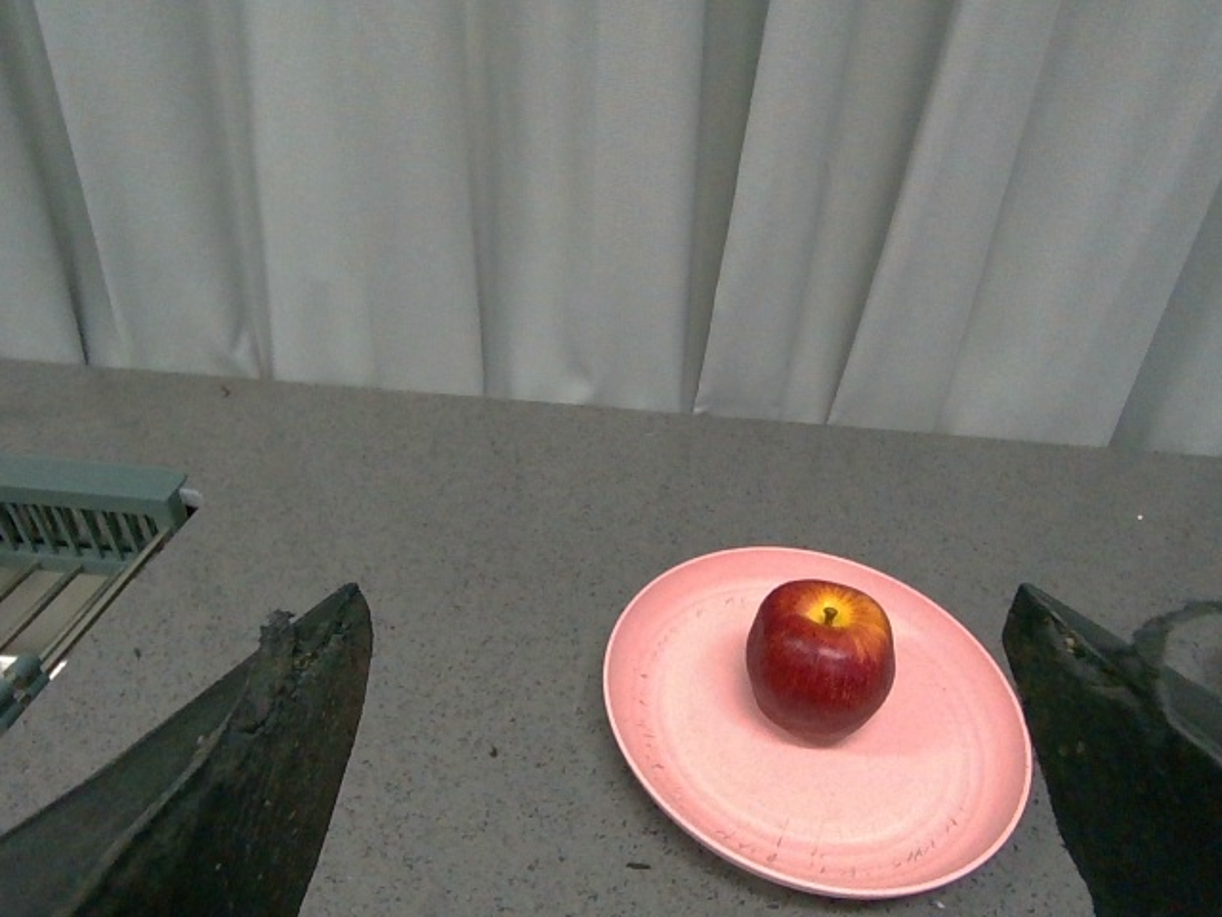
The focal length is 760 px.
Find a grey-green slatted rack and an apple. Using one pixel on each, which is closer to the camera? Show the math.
Grey-green slatted rack: at (86, 518), depth: about 59.6 cm
Apple: at (821, 660), depth: about 37.4 cm
Compare the depths: 37.4 < 59.6
Closer: apple
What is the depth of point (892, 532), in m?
0.586
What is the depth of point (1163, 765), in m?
0.074
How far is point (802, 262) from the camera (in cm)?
63.6
